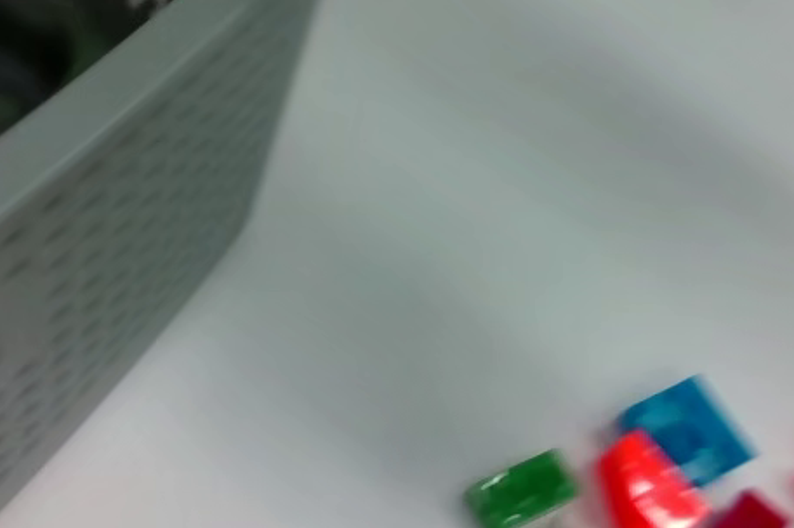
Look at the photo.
Question: Is the red sloped block seen at (654, 504) most distant from the right or left edge of the photo?
[A] right [B] left
Answer: B

Question: Which direction, as seen by the camera, would carry the red sloped block seen at (654, 504) away from the green block seen at (508, 499) rather than toward it: right or left?
[A] left [B] right
Answer: B

